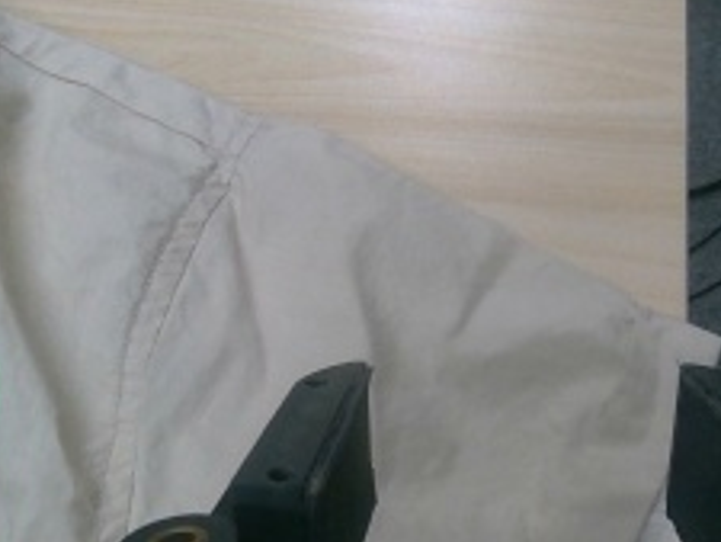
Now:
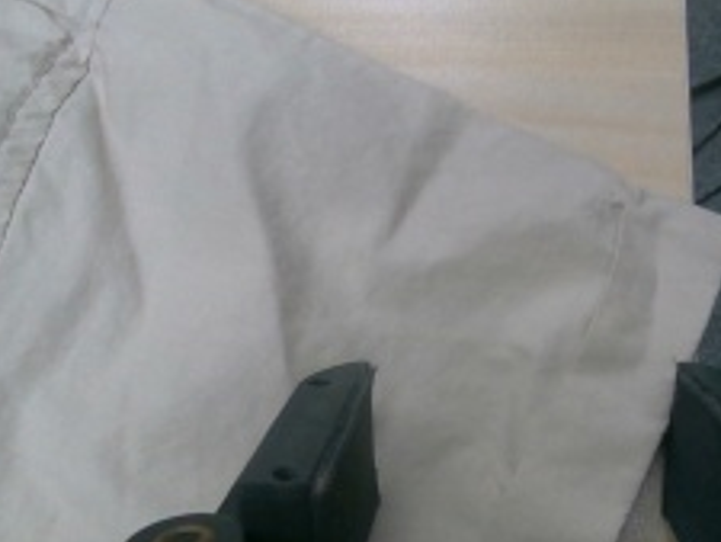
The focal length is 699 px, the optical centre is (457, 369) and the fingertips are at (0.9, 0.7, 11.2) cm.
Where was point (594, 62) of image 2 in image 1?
[614, 205]
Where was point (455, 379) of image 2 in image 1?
[503, 444]
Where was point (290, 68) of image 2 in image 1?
[387, 203]
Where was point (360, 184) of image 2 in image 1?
[437, 292]
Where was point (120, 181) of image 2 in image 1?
[250, 276]
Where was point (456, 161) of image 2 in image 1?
[509, 279]
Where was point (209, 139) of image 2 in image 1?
[321, 248]
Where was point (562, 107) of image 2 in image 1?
[589, 239]
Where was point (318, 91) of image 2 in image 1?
[408, 221]
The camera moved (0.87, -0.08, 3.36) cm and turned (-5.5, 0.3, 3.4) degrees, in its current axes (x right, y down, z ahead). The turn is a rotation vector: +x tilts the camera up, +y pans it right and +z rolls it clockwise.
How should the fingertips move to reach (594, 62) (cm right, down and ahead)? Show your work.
In image 1: (614, 205)
Lens distortion: small
With the camera's turn undone = (614, 205) rotated by (5.5, -0.3, -3.4) degrees = (602, 123)
Shift in y = 123 − 62 = 61 px
Pixels from centre = 123 − 369 = -246 px
Depth = (focal length × move down − pixels from centre × move ahead) / shift = (699 × (-0.08) − (-246) × 3.36) / 61 = (-55.92 − (-826.56)) / 61 = 770.64 / 61 = 12.6 cm
Right of the camera = (x − centre x) × depth / focal length = (594 − 457) × 12.6 / 699 = 2.5 cm
Down from the camera = (y − centre y) × depth / focal length = (62 − 369) × 12.6 / 699 = -5.5 cm
Offset = (right, down, depth) − fingertips = (2.5, -5.5, 12.6) − (0.9, 0.7, 11.2) = (1.6, -6.2, 1.4) cm
If I closed now, would that point be between the fingertips? no
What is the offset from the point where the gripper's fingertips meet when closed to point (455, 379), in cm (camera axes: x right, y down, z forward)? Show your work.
In image 1: (503, 444)
Lens distortion: small
With the camera's turn undone = (503, 444) rotated by (5.5, -0.3, -3.4) degrees = (501, 374)
Shift in x = 501 − 455 = 46 px
Pixels from centre = 501 − 457 = 44 px
Depth = (focal length × move right − pixels from centre × move ahead) / shift = (699 × 0.87 − 44 × 3.36) / 46 = (608.13 − 147.84) / 46 = 460.29 / 46 = 10.0 cm
Right of the camera = (x − centre x) × depth / focal length = (455 − 457) × 10.0 / 699 = 0.0 cm
Down from the camera = (y − centre y) × depth / focal length = (379 − 369) × 10.0 / 699 = 0.1 cm
Offset = (right, down, depth) − fingertips = (0.0, 0.1, 10.0) − (0.9, 0.7, 11.2) = (-0.9, -0.6, -1.2) cm
If I closed now, would that point be between the fingertips? yes
